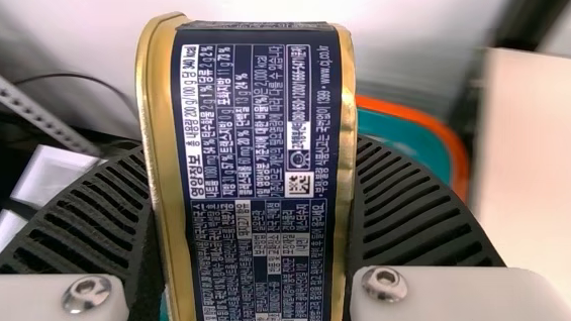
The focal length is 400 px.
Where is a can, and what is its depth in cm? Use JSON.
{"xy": [257, 181], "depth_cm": 9.4}
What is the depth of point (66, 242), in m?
0.083
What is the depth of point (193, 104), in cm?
8.9
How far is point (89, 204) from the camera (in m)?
0.095
